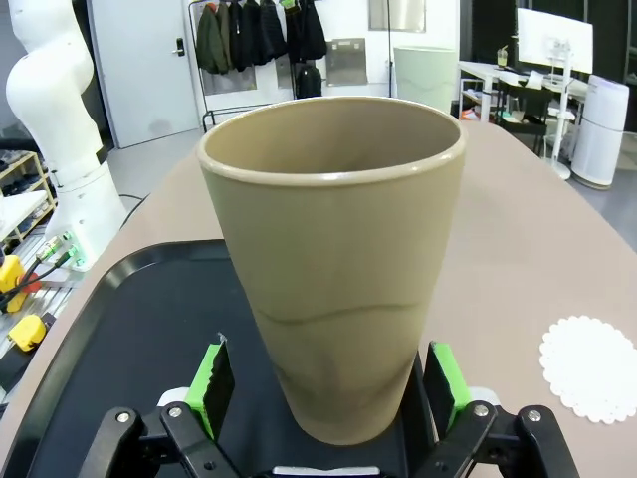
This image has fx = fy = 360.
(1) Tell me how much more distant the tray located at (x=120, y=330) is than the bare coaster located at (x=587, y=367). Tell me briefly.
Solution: 59 millimetres.
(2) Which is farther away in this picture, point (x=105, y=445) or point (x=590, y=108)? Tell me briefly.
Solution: The farther one is point (x=590, y=108).
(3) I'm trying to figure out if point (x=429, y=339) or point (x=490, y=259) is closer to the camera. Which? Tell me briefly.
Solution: It looks like point (x=429, y=339) is nearer.
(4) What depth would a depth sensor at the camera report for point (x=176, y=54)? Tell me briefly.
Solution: 3227 millimetres, roughly.
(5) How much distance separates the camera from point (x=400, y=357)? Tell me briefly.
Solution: I'd say 134 millimetres.
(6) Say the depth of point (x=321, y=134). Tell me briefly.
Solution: Approximately 148 millimetres.
